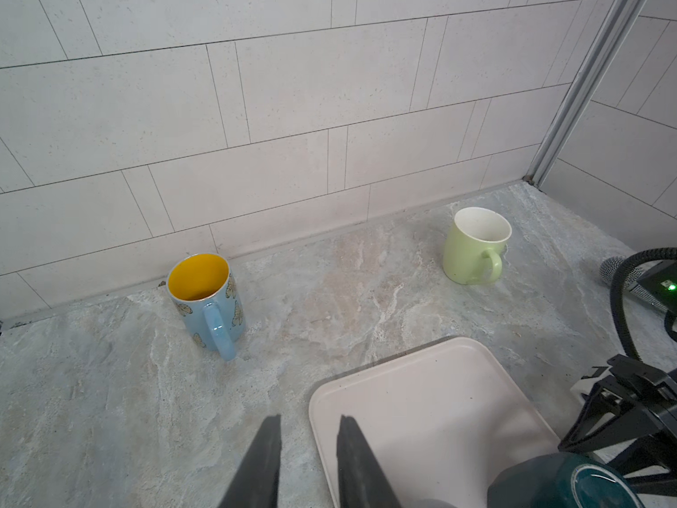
Which gripper side, left or right, should face the handle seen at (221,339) for a sideways push, as the camera sees it? Return JSON.
Answer:
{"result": "left"}
Nudging the mug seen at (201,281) sideways with fingers on its left side in the camera's view: toward the gripper or away from the gripper? Return JSON.
Answer:
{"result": "toward the gripper"}
Would a gripper entering from the right border of the photo reach the handle sooner than one entering from the left border? Return JSON.
Answer:
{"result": "no"}
After mirroring the image top-to-bottom, on which side of the gripper, right or left, would the mug sit? Return JSON.
Answer:
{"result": "left"}
